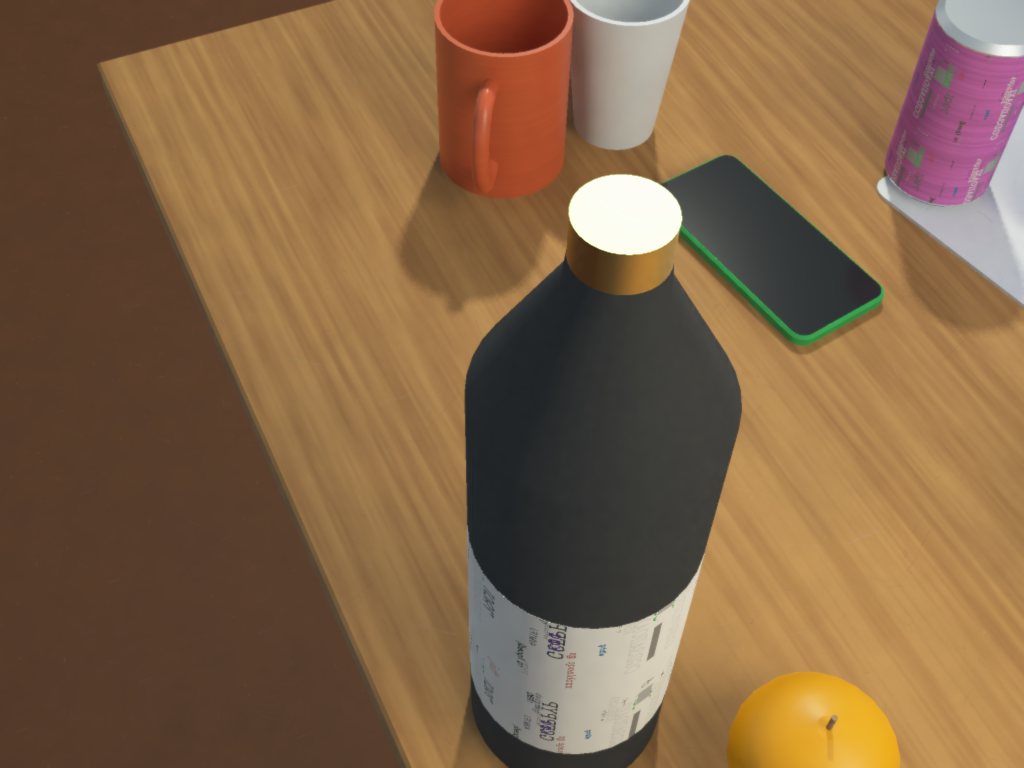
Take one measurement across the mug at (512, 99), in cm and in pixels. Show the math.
Physical size ≈ 7.8 cm
Opposite edges: (437, 99), (567, 99)
Size in the image = 567 - 437 = 130 px
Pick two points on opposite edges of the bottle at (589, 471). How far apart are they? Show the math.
Physical size ≈ 8.3 cm
Opposite edges: (466, 471), (726, 471)
Size in the image = 726 - 466 = 260 px
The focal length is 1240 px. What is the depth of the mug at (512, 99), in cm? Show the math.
Depth = focal length * physical size / size in the image = 1240 * 7.8 / 130 = 74.4 cm
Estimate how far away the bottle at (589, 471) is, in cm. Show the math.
Depth = focal length * physical size / size in the image = 1240 * 8.3 / 260 = 39.6 cm
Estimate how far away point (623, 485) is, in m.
0.363
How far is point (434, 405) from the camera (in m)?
0.678
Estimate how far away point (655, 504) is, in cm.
36.8
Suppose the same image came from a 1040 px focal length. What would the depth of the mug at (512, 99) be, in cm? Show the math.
Depth = focal length * physical size / size in the image = 1040 * 7.8 / 130 = 62.4 cm
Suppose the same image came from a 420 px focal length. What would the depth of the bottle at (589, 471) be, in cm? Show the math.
Depth = focal length * physical size / size in the image = 420 * 8.3 / 260 = 13.4 cm
